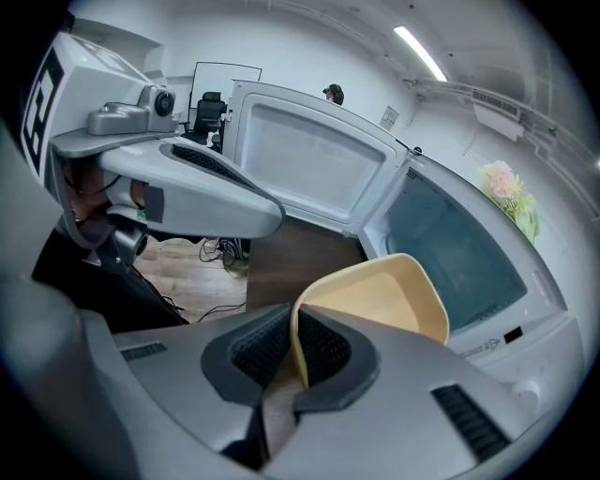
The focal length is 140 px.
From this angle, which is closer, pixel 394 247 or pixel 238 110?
pixel 238 110

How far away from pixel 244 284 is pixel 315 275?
2.855 ft

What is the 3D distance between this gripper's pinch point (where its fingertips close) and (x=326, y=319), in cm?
3.3

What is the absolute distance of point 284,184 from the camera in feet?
0.969

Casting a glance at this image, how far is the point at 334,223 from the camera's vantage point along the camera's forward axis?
347 millimetres

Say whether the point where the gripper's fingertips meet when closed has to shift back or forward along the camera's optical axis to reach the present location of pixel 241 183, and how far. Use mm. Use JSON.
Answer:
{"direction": "back", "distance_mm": 23}

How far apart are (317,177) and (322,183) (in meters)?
0.018

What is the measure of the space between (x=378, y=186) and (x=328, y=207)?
0.122 m

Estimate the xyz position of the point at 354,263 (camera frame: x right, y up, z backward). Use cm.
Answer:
(12.8, -6.3, -30.8)

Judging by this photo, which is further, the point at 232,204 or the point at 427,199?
the point at 427,199

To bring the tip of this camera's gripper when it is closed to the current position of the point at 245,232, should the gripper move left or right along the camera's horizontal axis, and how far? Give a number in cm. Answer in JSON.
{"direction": "left", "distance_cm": 2.4}

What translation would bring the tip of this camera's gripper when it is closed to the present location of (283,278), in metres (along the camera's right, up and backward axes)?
(-0.019, -0.018, -0.124)

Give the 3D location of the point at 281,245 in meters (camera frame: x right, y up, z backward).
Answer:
(-0.034, -0.017, -0.279)

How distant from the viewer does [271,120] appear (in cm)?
20.7

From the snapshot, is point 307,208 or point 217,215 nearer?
point 217,215

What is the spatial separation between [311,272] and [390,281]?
13.7 centimetres

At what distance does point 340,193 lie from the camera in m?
0.302

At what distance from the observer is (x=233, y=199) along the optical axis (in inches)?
2.48

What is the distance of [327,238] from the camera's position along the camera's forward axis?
1.109 ft

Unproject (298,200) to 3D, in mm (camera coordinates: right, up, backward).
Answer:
(-1, 82, -315)

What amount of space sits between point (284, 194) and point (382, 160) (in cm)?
21.9

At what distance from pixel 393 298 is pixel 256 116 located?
0.352 m

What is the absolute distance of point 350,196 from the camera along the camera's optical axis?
304mm

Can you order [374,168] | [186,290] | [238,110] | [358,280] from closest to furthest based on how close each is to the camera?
[358,280] → [238,110] → [374,168] → [186,290]

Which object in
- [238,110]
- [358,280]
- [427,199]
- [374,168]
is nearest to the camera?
[358,280]

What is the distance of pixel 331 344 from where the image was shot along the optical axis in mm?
69

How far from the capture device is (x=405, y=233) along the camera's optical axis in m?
0.379
